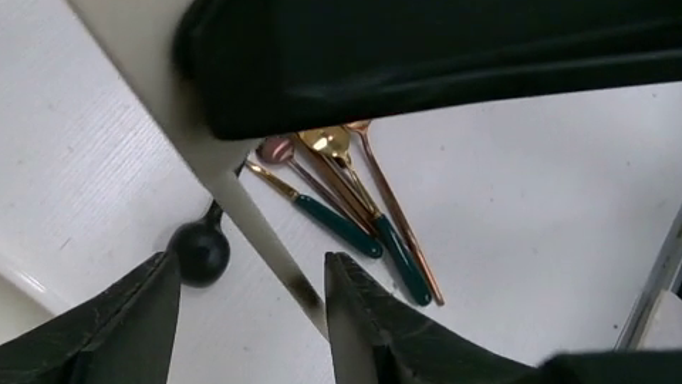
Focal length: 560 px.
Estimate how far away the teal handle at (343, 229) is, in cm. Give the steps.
Physical span ≈ 8.1 cm
Opposite edges: (297, 198), (381, 254)
Span in pixels = √((381 − 297)² + (254 − 198)²) = 101 px
Depth = focal length × physical span ÷ span in pixels = 560 × 8.1 ÷ 101 = 44.9 cm
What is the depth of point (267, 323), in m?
0.413
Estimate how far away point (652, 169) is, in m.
0.550
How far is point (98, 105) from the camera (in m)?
0.405
